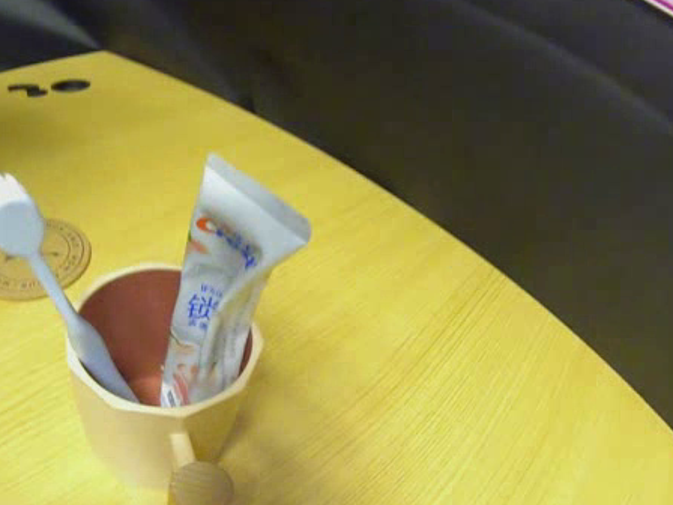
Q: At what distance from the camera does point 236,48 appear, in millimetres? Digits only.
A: 504
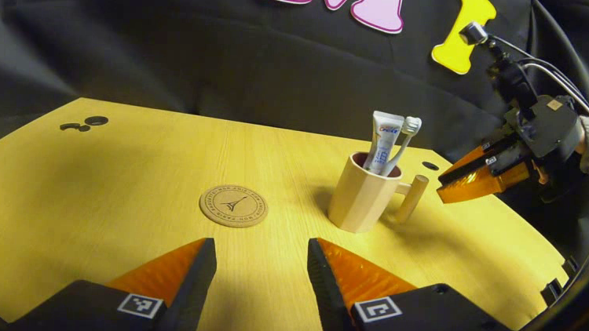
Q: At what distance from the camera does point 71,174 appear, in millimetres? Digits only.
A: 244
